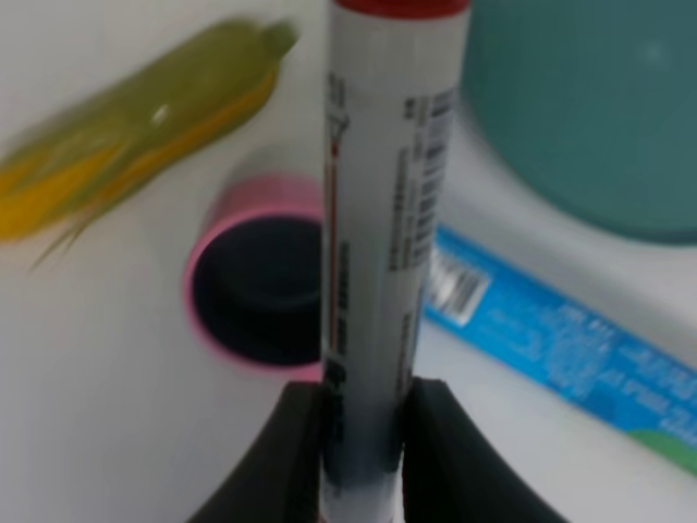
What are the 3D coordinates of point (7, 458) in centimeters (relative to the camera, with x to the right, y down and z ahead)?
(-17.4, 9.9, 34.0)

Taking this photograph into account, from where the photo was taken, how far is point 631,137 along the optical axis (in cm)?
35.3

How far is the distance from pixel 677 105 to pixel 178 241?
10.74 inches

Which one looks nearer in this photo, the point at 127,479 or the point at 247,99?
the point at 127,479

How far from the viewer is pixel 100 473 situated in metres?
0.09

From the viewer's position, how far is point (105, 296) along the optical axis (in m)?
0.35

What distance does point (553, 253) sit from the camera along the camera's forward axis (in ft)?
1.18

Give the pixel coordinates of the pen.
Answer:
[387, 217]

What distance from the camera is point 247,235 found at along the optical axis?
13.70 inches

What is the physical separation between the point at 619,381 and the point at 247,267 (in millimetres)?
194

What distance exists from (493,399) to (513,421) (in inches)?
0.57

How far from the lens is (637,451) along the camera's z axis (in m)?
0.09

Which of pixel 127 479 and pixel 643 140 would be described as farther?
pixel 643 140

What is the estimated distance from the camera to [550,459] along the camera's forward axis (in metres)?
0.35

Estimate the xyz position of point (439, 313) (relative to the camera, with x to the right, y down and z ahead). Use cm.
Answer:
(4.5, 2.6, 33.4)

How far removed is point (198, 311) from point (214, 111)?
0.355 feet

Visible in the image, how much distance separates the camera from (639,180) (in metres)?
0.35
